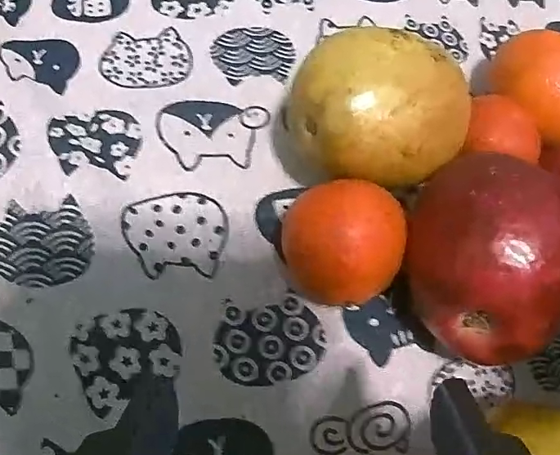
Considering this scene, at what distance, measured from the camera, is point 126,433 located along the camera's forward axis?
3.31 inches

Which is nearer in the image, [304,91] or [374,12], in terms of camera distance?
[304,91]

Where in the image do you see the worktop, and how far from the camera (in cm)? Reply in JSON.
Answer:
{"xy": [109, 162], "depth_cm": 19.3}

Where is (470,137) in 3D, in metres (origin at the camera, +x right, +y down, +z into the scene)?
(0.078, -0.038, 0.195)

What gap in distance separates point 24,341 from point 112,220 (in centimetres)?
5.5

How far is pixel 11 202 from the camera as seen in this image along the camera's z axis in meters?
0.169

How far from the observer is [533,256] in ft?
0.460

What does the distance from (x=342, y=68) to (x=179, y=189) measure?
7.7cm

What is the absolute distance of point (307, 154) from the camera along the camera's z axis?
7.06 inches

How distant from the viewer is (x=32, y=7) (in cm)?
20.8

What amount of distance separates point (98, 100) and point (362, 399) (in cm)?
16.3

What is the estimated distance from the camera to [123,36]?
216 mm

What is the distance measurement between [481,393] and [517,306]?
5.9 centimetres

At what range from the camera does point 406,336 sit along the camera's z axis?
0.623 feet

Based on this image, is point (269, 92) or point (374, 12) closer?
point (269, 92)

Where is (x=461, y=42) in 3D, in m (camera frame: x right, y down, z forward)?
(0.101, -0.106, 0.257)

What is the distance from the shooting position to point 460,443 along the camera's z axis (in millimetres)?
87

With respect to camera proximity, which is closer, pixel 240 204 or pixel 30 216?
pixel 30 216
